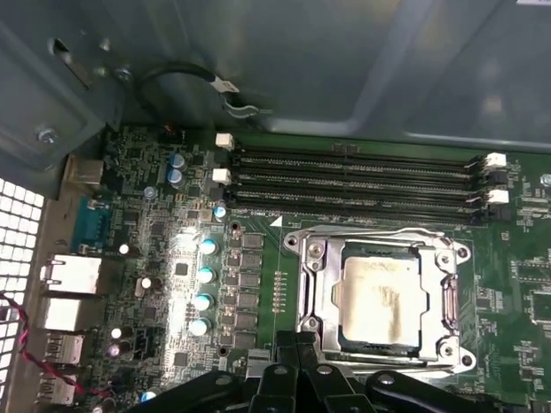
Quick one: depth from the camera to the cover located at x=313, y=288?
about 7.3 inches
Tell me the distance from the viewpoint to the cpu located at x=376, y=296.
about 7.1 inches
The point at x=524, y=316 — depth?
about 7.4 inches
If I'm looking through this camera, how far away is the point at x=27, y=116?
about 4.9 inches
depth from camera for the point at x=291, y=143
about 8.1 inches
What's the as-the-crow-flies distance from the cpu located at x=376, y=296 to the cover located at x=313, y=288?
about 1.3 inches
